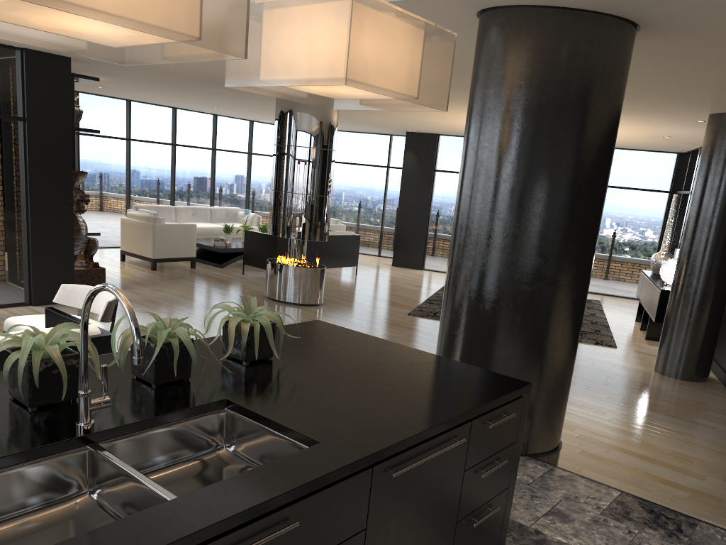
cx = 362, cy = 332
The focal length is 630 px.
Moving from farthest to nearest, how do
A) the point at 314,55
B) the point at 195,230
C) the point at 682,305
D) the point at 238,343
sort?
the point at 195,230
the point at 682,305
the point at 238,343
the point at 314,55

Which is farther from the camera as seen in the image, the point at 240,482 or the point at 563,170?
the point at 563,170

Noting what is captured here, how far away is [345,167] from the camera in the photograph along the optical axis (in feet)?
47.5

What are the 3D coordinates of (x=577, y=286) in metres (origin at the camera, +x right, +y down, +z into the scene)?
(1.26, -0.27, 3.69)

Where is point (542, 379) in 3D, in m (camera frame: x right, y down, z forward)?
(1.08, 0.28, 3.76)

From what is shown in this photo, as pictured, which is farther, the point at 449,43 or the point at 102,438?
the point at 449,43

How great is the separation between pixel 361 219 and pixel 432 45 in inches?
499

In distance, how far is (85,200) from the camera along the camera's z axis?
785 centimetres

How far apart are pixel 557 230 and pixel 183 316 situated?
5.01m

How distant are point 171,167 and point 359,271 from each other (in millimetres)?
4394

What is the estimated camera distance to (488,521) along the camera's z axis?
8.04 ft

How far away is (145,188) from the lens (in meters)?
12.3

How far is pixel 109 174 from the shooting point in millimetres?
11661

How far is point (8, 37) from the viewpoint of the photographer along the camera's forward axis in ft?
5.19

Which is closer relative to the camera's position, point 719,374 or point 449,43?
point 449,43

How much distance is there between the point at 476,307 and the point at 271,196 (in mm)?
5435

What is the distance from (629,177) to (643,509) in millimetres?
9721

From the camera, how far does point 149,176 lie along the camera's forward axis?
484 inches

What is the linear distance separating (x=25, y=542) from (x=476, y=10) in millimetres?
3321

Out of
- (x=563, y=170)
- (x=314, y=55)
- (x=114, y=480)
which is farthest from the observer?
(x=563, y=170)

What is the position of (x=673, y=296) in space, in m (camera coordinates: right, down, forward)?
(3.35, -0.39, 6.75)

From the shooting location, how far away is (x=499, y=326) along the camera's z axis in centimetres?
366

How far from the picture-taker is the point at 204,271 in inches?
411
